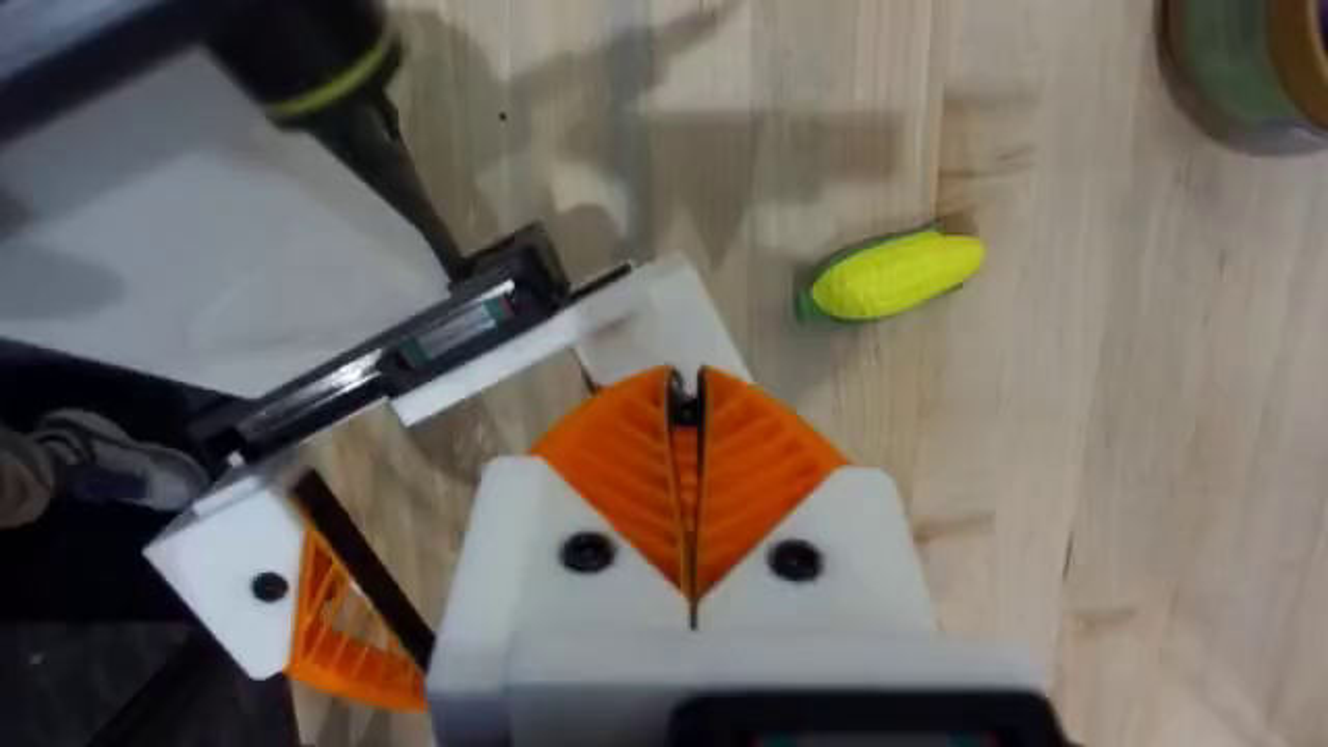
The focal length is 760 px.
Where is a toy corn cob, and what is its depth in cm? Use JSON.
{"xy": [901, 268], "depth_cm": 35.3}
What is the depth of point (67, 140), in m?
0.097
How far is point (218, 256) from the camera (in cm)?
13.0
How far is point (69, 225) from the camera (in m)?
0.109
